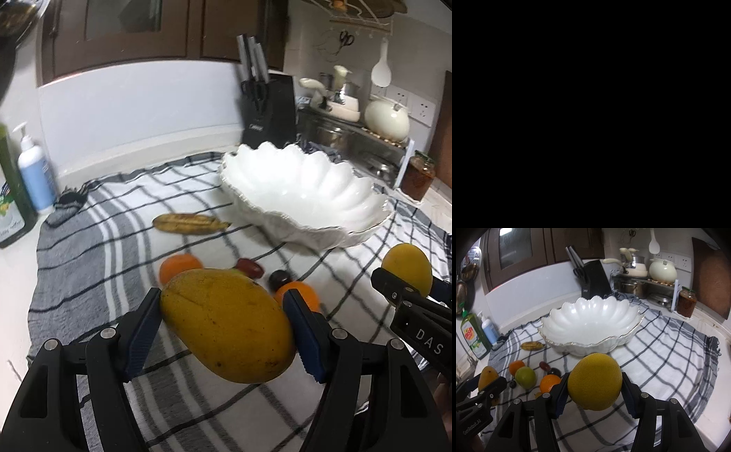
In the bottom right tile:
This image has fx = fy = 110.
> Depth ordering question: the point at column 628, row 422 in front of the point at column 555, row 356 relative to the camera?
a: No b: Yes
b
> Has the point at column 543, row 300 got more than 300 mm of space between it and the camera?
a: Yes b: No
a
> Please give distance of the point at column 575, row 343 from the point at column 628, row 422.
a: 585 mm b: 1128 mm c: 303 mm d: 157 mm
d
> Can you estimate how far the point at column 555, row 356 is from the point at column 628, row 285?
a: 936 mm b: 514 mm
b
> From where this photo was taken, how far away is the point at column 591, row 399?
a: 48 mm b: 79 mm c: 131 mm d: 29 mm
b
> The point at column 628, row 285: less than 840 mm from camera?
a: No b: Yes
b
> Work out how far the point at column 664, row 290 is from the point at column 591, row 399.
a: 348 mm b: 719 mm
b
